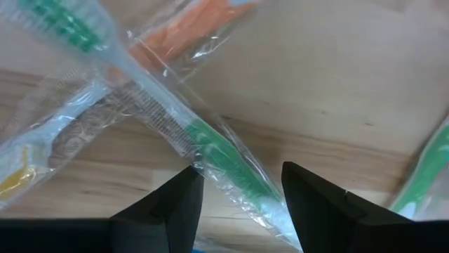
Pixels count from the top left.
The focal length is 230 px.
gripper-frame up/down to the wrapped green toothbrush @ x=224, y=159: 0.008 m up
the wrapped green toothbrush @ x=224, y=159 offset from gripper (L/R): 0.011 m left
